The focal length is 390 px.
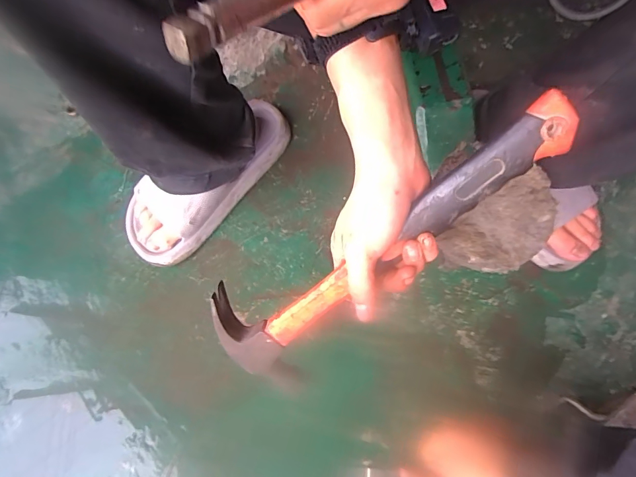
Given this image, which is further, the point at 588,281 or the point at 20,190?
the point at 20,190

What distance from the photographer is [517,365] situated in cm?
47.5

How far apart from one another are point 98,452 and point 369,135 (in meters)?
0.474

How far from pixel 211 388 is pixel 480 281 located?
14.54 inches

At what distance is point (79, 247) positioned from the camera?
53.8cm

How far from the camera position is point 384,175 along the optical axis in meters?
0.273

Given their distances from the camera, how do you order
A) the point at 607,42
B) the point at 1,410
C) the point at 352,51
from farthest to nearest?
1. the point at 1,410
2. the point at 607,42
3. the point at 352,51

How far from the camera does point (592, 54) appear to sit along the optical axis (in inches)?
13.30

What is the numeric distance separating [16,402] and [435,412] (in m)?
0.503

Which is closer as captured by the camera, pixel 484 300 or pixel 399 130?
pixel 399 130

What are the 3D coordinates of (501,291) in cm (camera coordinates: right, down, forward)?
(23.7, 6.8, 50.4)

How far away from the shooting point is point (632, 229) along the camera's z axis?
521 millimetres

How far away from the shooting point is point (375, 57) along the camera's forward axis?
27.1cm

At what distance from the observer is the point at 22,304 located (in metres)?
0.507

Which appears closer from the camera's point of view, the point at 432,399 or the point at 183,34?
the point at 183,34

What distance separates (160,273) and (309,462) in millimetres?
304

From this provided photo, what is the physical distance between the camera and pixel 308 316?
334mm

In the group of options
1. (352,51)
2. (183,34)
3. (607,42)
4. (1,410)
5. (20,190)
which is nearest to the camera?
(183,34)

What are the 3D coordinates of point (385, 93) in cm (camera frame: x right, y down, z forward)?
(4.7, -10.2, 27.3)

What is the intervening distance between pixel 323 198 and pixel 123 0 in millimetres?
351

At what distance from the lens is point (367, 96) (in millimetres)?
275

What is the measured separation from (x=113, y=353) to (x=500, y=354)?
19.13 inches

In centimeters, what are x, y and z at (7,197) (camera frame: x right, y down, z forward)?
(-46.0, -6.1, 57.8)
